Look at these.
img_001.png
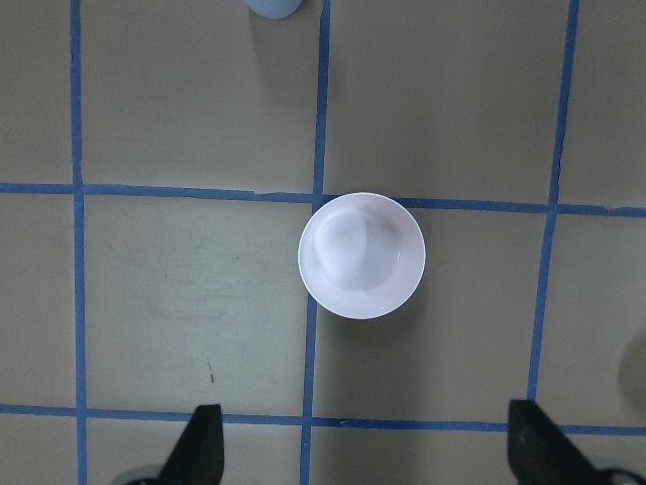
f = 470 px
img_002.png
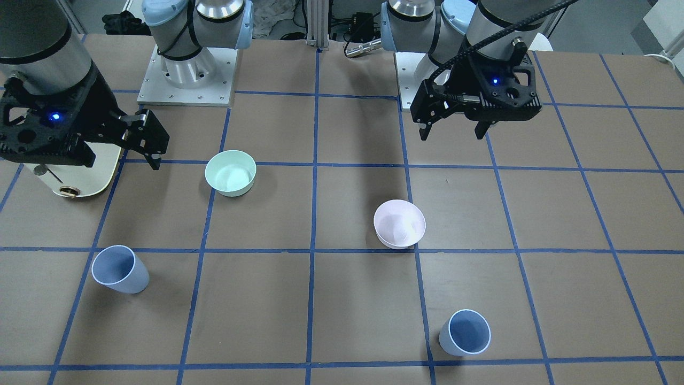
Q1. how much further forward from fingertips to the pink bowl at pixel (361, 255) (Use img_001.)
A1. About 32.2 centimetres.

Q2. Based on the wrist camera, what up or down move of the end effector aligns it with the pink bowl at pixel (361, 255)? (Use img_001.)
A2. I'd say 1.0 centimetres up.

